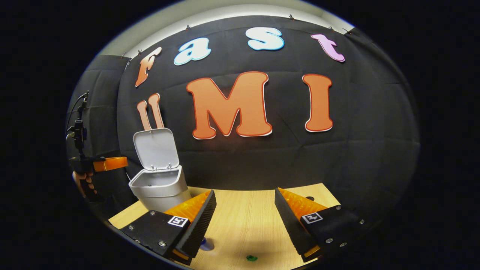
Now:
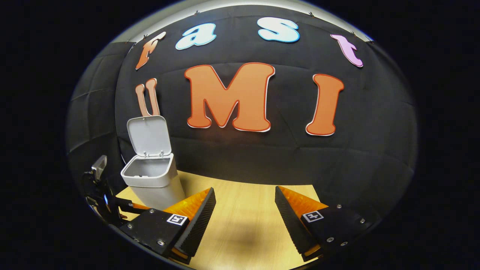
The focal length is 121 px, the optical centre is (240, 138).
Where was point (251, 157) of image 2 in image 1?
[259, 163]
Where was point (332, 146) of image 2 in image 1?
[333, 140]
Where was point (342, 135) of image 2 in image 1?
[341, 128]
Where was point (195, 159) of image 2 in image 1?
[202, 172]
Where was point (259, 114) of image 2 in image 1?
[260, 119]
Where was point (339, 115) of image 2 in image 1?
[333, 109]
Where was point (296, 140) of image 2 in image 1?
[298, 139]
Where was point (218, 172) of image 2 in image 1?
[226, 184]
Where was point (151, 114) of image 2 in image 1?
[156, 128]
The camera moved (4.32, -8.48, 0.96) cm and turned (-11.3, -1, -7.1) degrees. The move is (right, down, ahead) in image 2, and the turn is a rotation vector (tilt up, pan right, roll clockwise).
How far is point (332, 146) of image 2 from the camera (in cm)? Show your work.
Match in image 1: (333, 140)
Lens distortion: too large to triangulate
Estimated depth ≈ 56.3 cm
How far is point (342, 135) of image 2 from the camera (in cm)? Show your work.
Match in image 1: (341, 128)
Lens distortion: too large to triangulate
Estimated depth ≈ 51.8 cm
